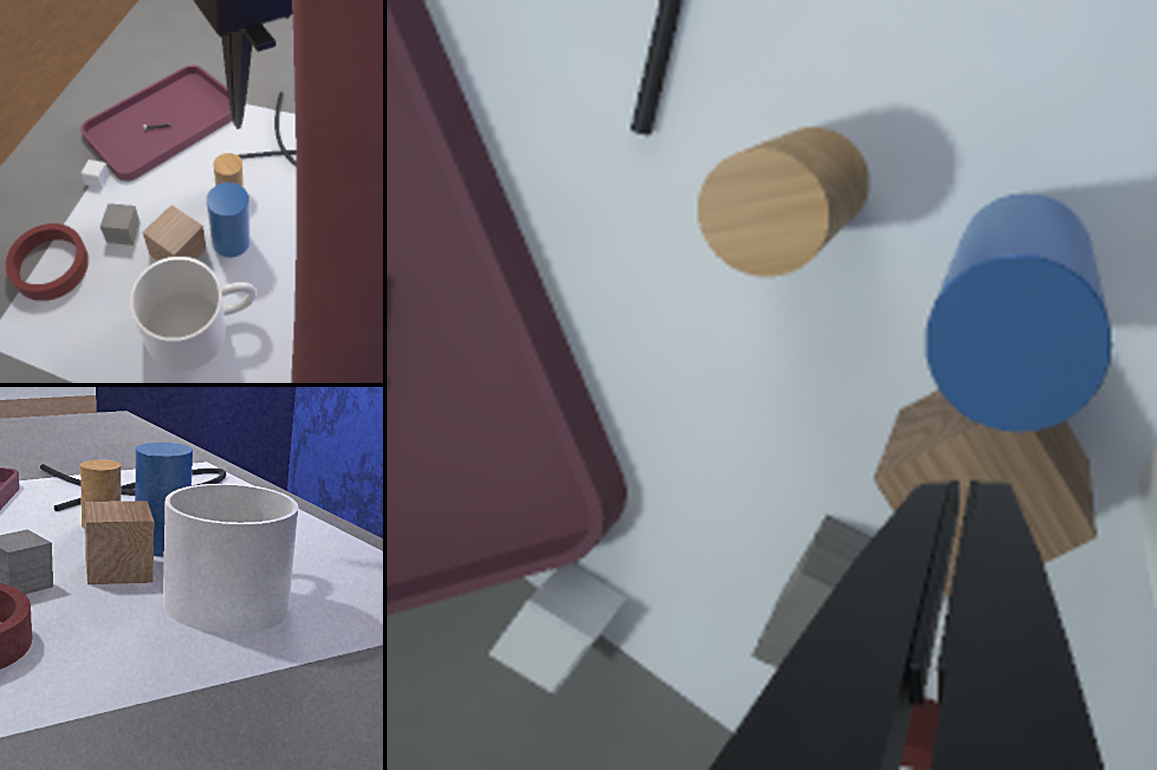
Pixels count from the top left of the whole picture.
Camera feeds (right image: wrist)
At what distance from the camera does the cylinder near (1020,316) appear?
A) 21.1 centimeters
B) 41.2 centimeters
A
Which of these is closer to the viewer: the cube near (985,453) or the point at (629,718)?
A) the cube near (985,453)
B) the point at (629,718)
A
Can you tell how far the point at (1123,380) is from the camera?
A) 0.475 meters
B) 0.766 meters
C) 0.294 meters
C
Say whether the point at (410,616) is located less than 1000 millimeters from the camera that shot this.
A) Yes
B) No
A
